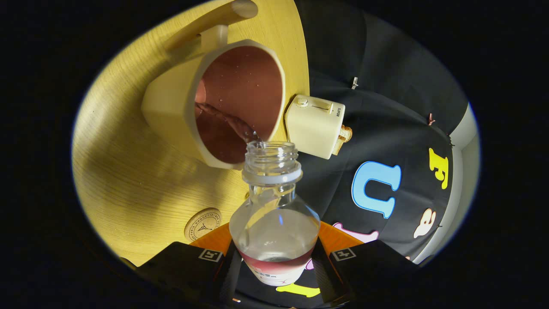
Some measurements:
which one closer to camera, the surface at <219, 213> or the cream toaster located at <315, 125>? That would be the surface at <219, 213>.
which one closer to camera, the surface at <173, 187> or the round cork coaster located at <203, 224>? That would be the surface at <173, 187>.
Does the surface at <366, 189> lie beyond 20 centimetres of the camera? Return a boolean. True
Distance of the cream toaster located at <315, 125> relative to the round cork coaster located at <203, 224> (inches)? My estimate is 14.6 inches.
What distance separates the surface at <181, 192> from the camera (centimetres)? Around 16.4 centimetres.
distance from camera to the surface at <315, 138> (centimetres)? Maybe 38.8 centimetres.
